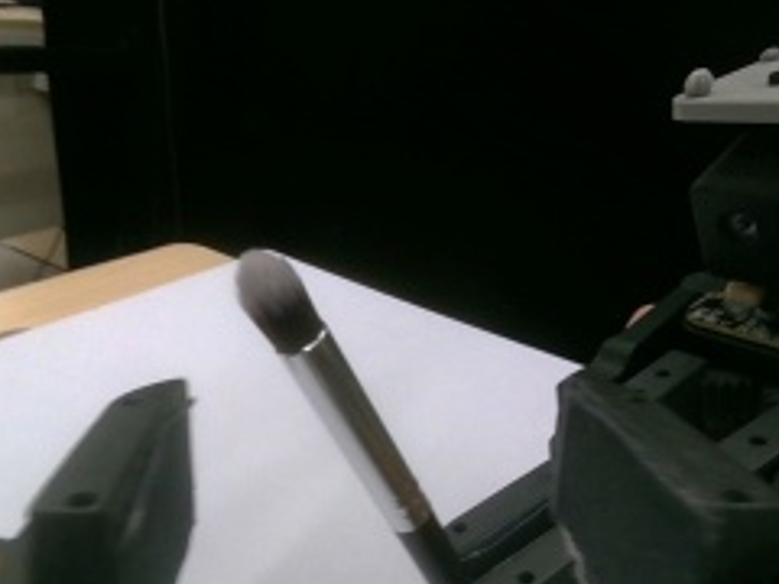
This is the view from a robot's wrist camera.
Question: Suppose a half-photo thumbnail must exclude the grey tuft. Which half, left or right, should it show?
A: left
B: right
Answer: B

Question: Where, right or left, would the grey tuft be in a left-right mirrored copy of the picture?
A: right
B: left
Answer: A

